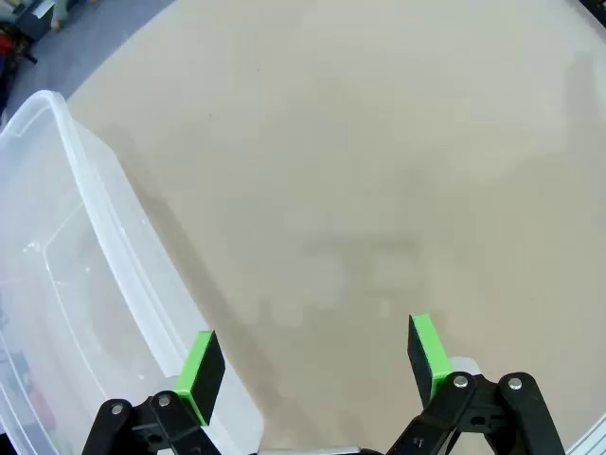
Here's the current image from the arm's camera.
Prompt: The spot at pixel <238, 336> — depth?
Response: 25.3 centimeters

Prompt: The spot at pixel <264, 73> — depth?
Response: 27.4 centimeters

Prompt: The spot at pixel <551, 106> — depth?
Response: 23.0 centimeters

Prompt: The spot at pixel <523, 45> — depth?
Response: 23.9 centimeters

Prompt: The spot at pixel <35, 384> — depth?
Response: 28.4 centimeters

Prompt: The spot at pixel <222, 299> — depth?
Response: 25.8 centimeters

